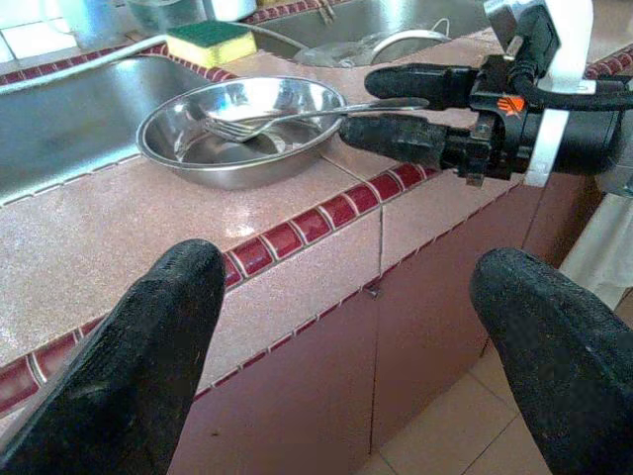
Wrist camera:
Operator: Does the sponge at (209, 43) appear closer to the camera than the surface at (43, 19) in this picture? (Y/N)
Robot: Y
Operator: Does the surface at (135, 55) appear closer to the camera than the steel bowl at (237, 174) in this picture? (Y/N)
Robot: N
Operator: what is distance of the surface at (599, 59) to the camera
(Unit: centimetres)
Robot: 38.0 centimetres
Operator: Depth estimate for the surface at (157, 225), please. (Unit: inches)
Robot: 9.3 inches
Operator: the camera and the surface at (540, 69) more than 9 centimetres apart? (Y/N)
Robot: Y
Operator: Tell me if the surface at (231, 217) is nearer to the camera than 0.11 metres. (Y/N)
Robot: N
